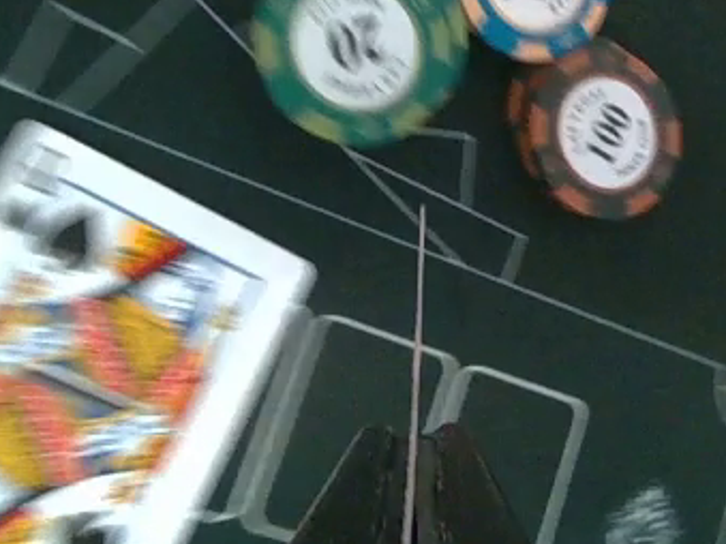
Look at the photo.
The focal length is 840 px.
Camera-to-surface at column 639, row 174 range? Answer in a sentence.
The depth at the surface at column 639, row 174 is 0.193 metres.
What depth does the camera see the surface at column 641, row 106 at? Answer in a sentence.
The depth at the surface at column 641, row 106 is 0.193 metres.
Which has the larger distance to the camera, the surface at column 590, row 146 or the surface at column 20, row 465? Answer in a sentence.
Of the pair the surface at column 590, row 146 and the surface at column 20, row 465, the one farther out is the surface at column 590, row 146.
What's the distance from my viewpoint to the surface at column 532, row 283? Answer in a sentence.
From where the picture was taken, the surface at column 532, row 283 is about 0.196 metres away.
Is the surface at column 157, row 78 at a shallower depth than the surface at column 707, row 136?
yep
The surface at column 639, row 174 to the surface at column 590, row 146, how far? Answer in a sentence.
The surface at column 639, row 174 and the surface at column 590, row 146 sit about 0.015 metres from each other.
